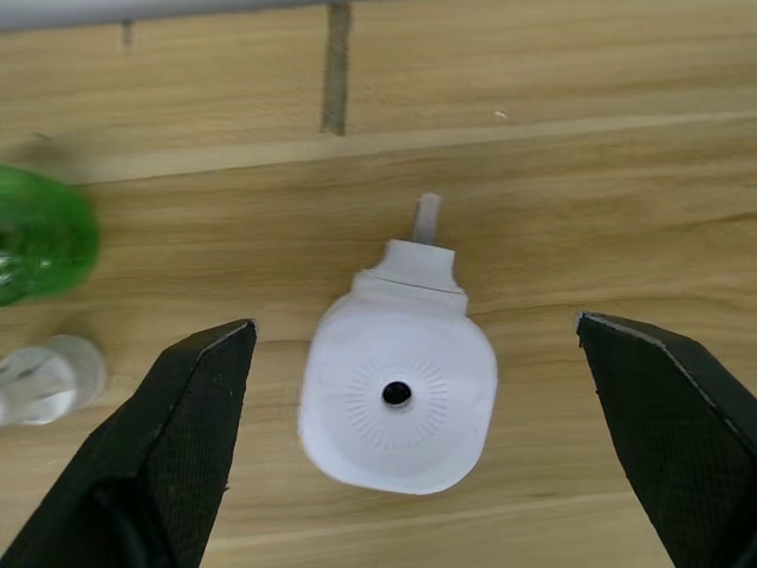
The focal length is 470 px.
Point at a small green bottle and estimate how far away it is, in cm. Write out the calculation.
Location: (49, 221)
Opposite edges: (49, 179), (49, 294)
Size in the image = 294 − 179 = 115 px
True size ≈ 3.5 cm
Depth = focal length × true size ÷ size in the image = 470 × 3.5 ÷ 115 = 14.3 cm
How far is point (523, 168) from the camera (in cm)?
16.3
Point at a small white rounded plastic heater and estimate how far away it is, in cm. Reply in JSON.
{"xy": [400, 387], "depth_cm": 12.5}
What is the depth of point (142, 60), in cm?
15.7
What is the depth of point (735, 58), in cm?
16.3
